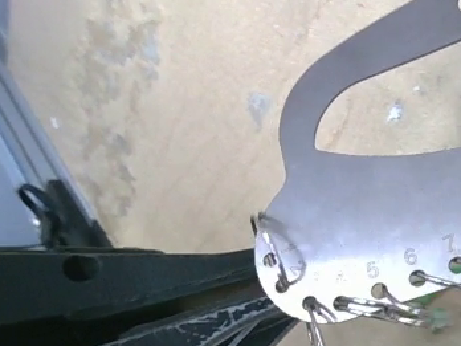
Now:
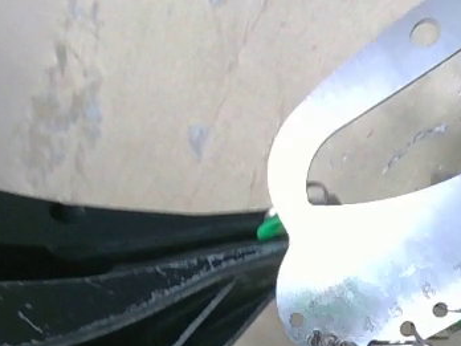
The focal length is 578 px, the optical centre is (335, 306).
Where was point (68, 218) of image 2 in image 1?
moved
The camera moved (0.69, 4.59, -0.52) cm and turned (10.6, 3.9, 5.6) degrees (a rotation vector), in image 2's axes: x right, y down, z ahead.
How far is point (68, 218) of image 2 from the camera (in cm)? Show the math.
Match in image 1: it moved, so can't triangulate
Estimated depth ≈ 16.1 cm
